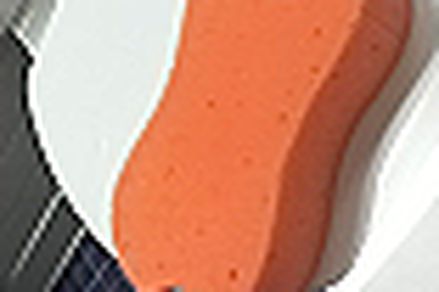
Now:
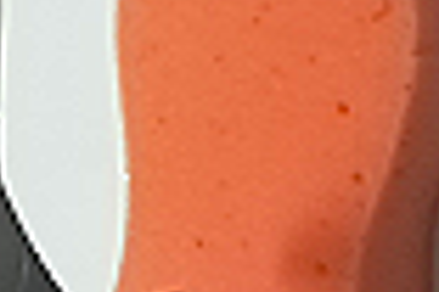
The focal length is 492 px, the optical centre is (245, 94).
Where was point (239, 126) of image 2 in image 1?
[256, 37]
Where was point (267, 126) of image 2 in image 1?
[273, 39]
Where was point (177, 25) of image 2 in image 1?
out of view
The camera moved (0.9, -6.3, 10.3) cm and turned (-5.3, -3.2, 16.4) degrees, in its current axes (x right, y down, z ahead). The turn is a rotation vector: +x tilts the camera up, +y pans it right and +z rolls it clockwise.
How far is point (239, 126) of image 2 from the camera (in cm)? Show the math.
Same point in image 1: (256, 37)
Lens distortion: small
Without the rotation = (256, 37) rotated by (5.3, 3.2, -16.4) degrees = (260, -14)
Shift in y = -14 - 126 = -140 px
Pixels from centre = -14 - 94 = -108 px
Depth = (focal length * move down - pixels from centre * move ahead) / shift = (492 * (-6.3) - (-108) * 10.3) / (-140) = (-3099.6 - (-1112.4)) / (-140) = -1987.2 / (-140) = 14.2 cm
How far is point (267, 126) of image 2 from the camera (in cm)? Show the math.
Same point in image 1: (273, 39)
Lens distortion: small
Without the rotation = (273, 39) rotated by (5.3, 3.2, -16.4) degrees = (277, -17)
Shift in y = -17 - 126 = -143 px
Pixels from centre = -17 - 94 = -111 px
Depth = (focal length * move down - pixels from centre * move ahead) / shift = (492 * (-6.3) - (-111) * 10.3) / (-143) = (-3099.6 - (-1143.3)) / (-143) = -1956.3 / (-143) = 13.7 cm
